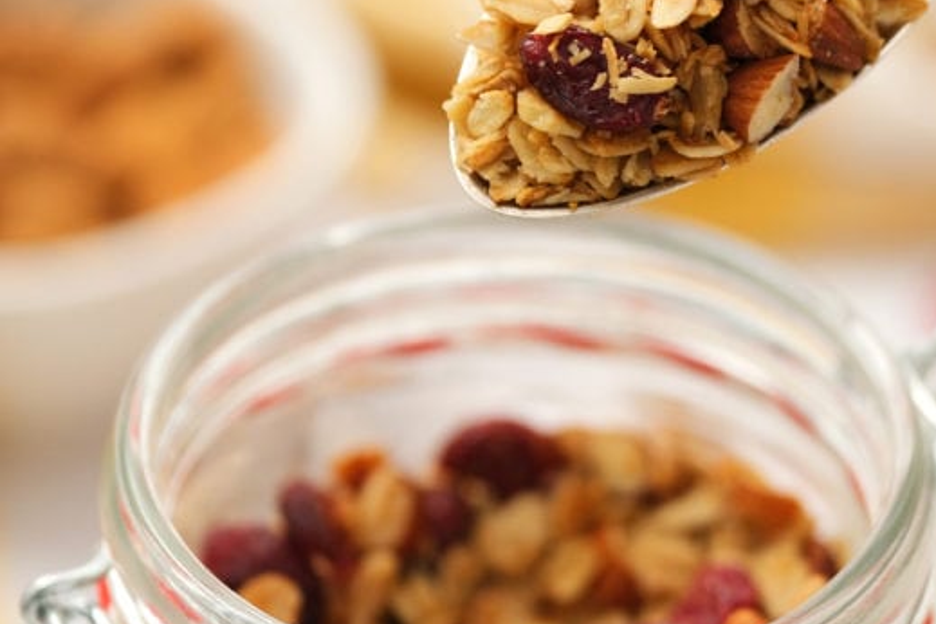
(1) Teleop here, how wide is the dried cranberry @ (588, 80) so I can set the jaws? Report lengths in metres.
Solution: 0.009 meters
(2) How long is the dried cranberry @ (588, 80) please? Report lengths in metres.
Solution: 0.015 meters
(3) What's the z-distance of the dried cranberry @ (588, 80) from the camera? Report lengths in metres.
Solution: 0.324 meters
